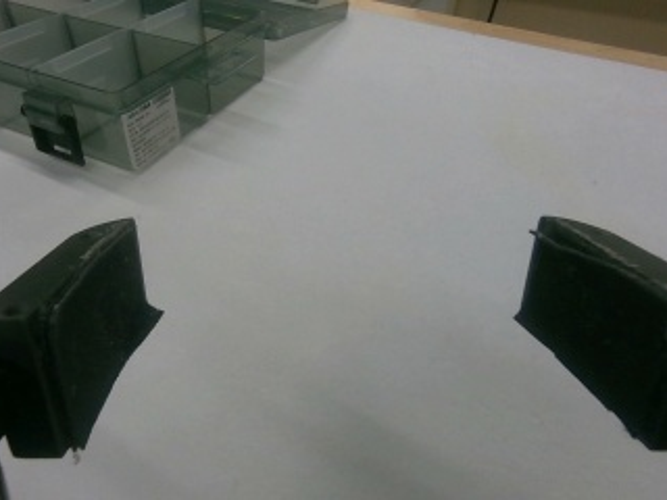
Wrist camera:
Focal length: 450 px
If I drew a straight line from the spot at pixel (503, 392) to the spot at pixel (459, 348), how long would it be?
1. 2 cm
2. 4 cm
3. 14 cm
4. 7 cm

1

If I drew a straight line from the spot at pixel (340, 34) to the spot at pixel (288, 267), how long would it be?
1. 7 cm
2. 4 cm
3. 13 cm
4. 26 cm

4

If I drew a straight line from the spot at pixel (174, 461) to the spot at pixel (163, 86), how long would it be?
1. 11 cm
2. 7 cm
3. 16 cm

3

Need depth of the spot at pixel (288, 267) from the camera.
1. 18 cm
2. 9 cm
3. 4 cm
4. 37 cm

1

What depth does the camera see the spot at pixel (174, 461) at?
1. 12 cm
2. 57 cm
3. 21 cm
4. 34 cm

1

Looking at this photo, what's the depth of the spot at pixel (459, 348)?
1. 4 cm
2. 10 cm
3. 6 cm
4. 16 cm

4

